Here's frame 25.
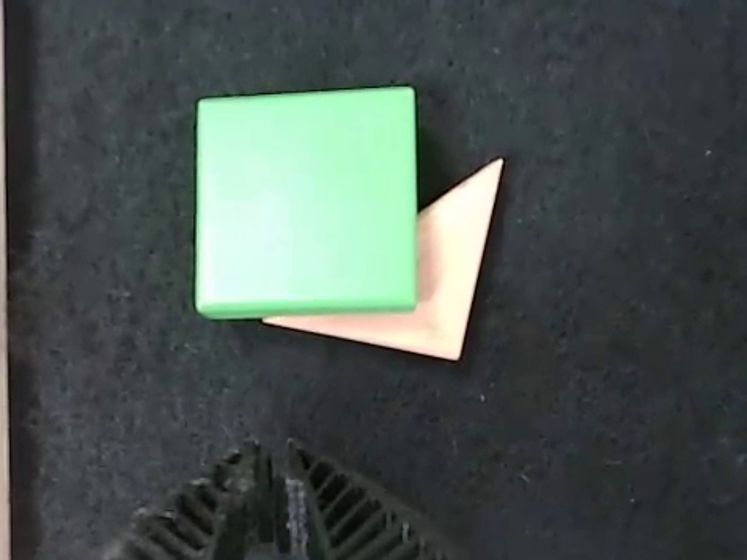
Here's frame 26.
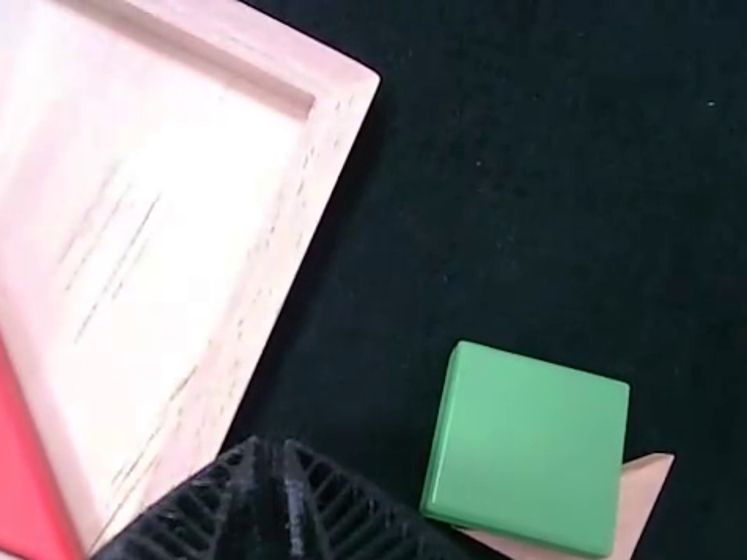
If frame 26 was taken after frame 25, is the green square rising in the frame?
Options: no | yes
no
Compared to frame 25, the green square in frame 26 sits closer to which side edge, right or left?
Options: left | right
right
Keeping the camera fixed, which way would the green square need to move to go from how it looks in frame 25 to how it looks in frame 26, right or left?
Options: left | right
right
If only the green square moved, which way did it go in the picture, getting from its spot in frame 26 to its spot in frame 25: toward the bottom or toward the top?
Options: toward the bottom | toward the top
toward the top
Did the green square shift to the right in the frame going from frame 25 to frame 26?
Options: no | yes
yes
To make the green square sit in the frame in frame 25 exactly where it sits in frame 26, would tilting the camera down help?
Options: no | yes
no
